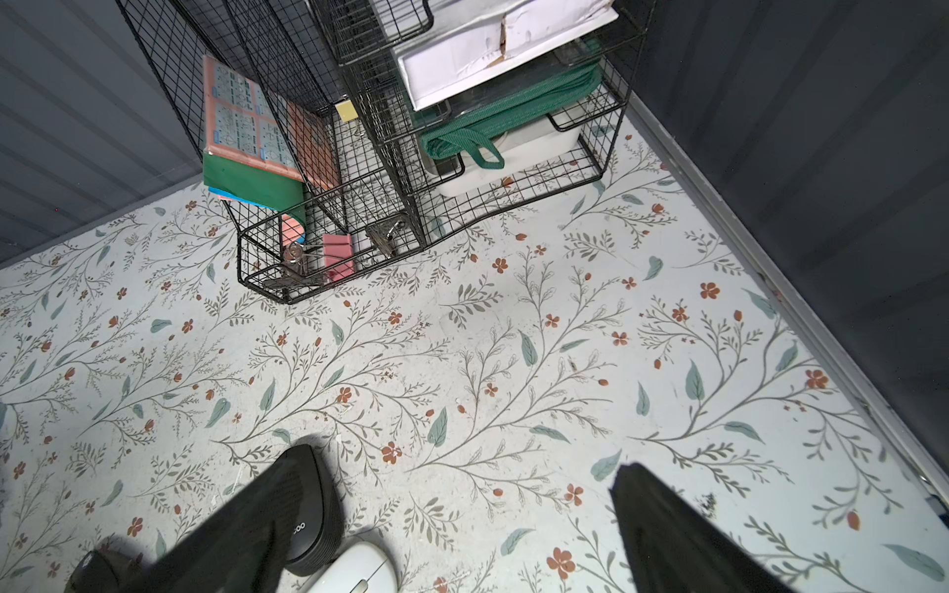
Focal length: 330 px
Reading the camera's view from left to right, is the gripper reached before the black mouse seen at [318, 532]? -> no
Relative to the gripper in the camera image, which side does the black mouse seen at [318, 532] occupy, left or right? -> left
Would a sideways shift to the camera's right take the gripper away from or toward the white mouse seen at [361, 571]? -> away from
